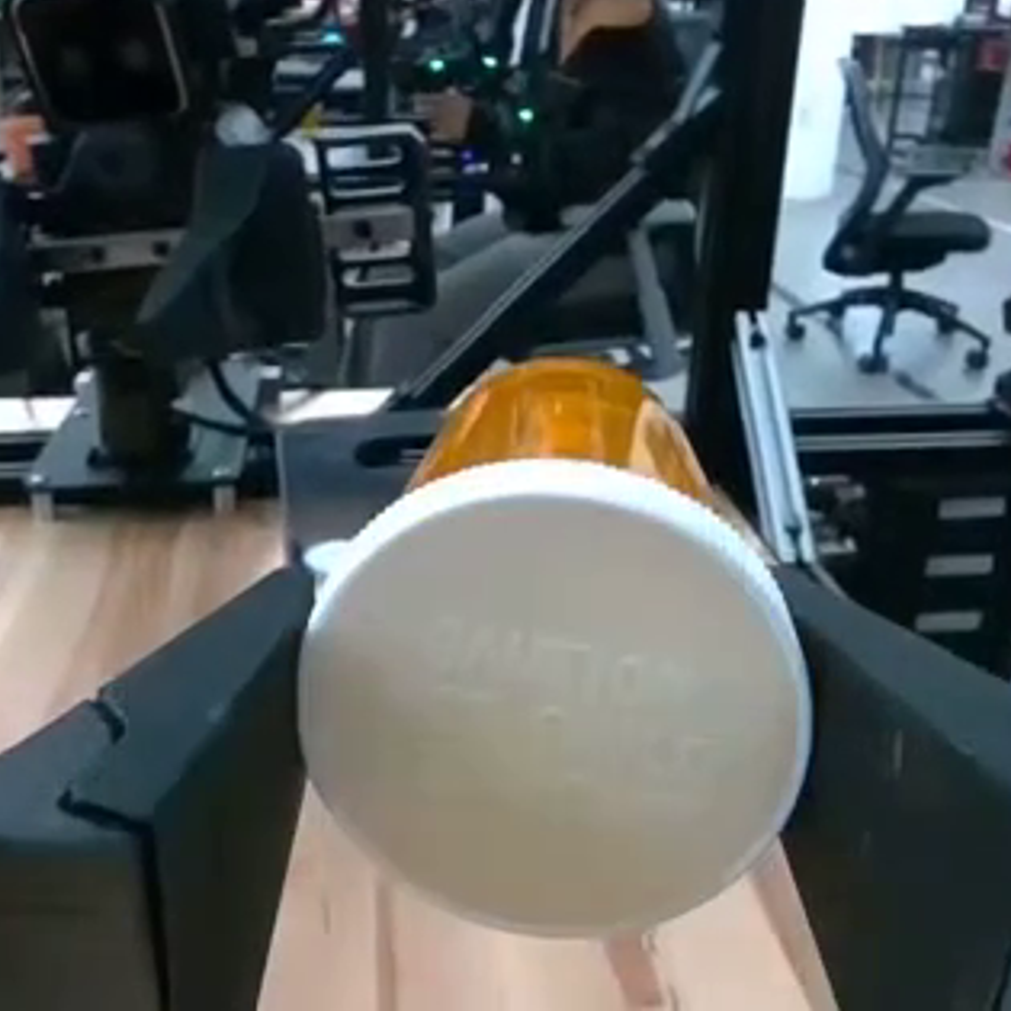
The white cap measures four centimetres across.
